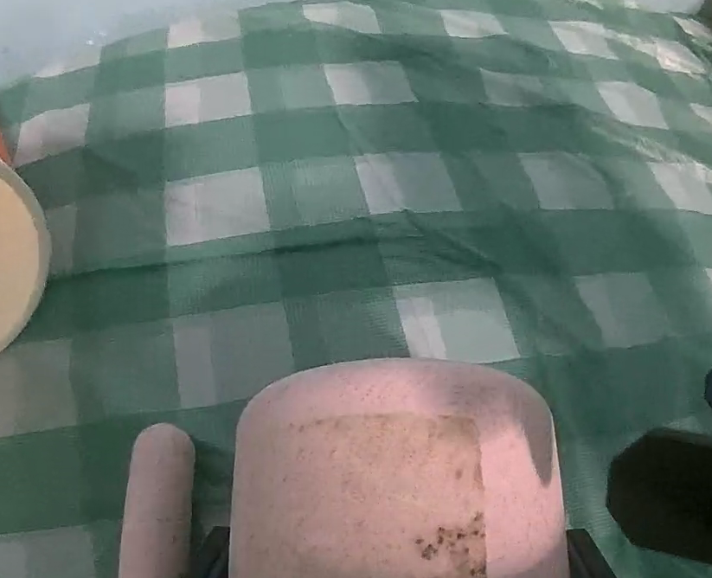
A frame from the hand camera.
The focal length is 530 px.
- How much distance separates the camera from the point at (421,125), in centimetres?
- 21.0 cm from the camera.
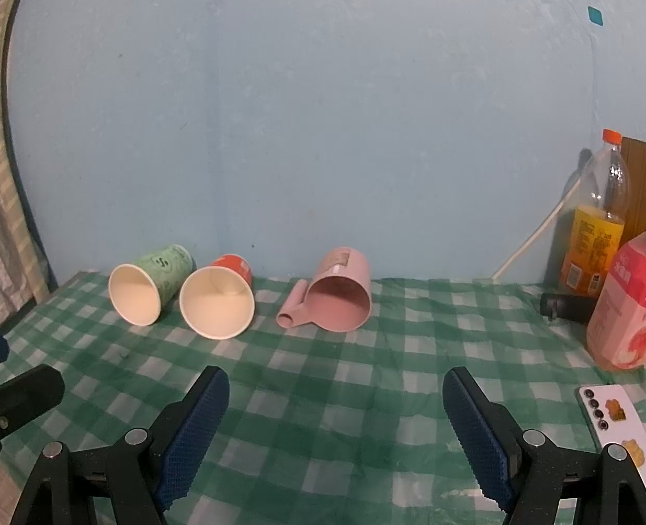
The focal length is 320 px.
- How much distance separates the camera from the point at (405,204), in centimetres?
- 43.3 cm from the camera.
